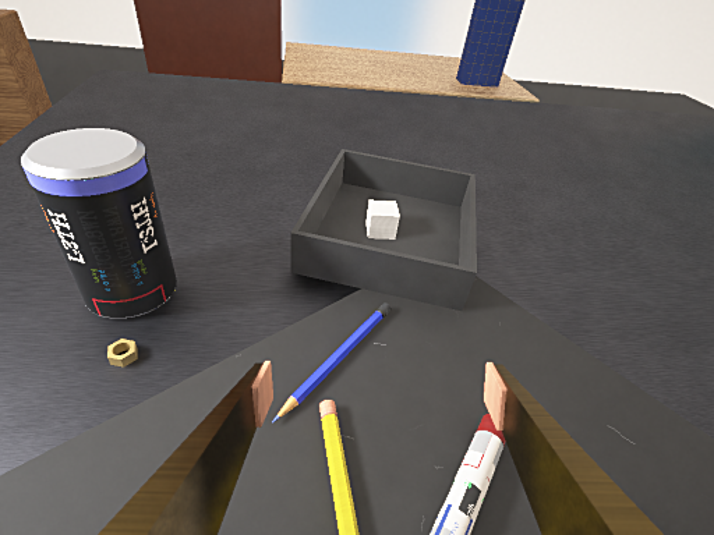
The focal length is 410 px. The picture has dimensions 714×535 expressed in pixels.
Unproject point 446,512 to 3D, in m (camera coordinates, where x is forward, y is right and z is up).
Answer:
(0.212, 0.047, -0.127)

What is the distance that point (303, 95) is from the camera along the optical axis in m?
0.728

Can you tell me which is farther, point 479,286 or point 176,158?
point 176,158

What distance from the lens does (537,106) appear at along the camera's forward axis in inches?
32.41

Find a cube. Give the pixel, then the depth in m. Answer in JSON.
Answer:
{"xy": [382, 219], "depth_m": 0.397}

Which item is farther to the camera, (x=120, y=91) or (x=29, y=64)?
(x=29, y=64)

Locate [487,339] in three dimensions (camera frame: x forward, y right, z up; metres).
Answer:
(0.328, 0.104, -0.058)

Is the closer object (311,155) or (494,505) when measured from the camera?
(494,505)

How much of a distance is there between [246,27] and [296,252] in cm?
260.5

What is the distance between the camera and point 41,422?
0.790 feet

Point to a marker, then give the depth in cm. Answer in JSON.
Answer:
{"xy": [470, 481], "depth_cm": 22.3}

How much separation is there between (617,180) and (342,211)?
0.421 metres

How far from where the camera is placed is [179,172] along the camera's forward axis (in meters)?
0.479

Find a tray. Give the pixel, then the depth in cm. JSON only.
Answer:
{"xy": [417, 231], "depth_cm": 42.9}

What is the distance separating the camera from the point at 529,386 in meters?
0.297

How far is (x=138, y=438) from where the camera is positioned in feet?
0.786

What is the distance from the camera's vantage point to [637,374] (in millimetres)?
317

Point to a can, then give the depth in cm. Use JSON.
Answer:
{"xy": [103, 218], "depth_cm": 24.9}

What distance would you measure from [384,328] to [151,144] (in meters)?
0.405

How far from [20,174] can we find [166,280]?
27.4cm

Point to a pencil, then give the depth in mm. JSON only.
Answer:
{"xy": [338, 470], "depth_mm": 228}

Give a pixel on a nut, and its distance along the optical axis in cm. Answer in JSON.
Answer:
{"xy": [124, 357], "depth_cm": 27.1}

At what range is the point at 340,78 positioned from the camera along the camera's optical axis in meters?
1.273
